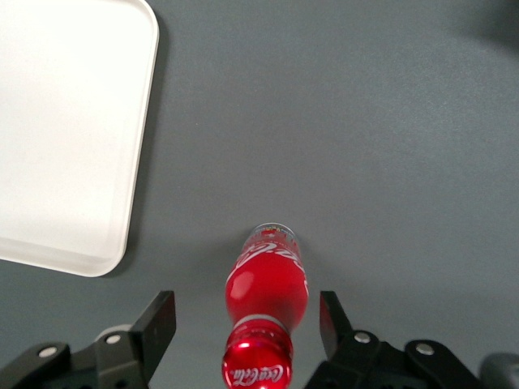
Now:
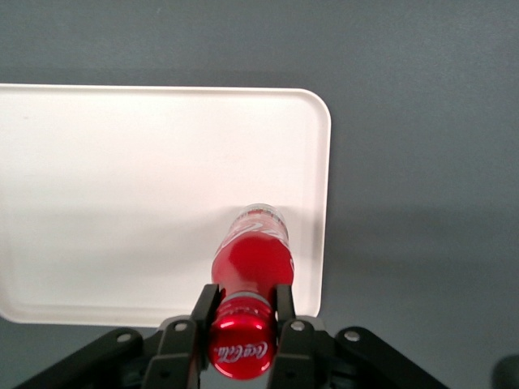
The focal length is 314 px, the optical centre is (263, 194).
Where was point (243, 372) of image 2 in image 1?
moved
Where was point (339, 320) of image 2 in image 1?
[151, 282]
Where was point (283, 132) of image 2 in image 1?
[111, 44]
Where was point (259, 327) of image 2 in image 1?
moved
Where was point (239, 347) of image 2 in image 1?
moved
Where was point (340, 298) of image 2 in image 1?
[156, 254]
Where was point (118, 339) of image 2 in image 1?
on the gripper
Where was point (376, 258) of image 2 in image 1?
[201, 212]
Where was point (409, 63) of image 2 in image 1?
out of view
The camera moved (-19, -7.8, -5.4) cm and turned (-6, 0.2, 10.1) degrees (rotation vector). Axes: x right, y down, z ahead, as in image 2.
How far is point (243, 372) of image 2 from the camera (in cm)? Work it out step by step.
Same point in image 1: it moved, so can't triangulate
Depth ≈ 11.9 cm
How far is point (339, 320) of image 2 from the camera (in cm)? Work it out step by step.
Same point in image 1: (151, 282)
Lens distortion: small
With the camera's turn undone = (151, 282) rotated by (6, -0.2, -10.1) degrees = (167, 265)
Shift in x = 167 − 339 = -172 px
Pixels from centre = 167 − 263 = -96 px
Depth = (focal length × move right − pixels from centre × move ahead) / shift = (314 × (-19) − (-96) × (-5.4)) / (-172) = (-5966 − 518.4) / (-172) = -6484.4 / (-172) = 37.7 cm
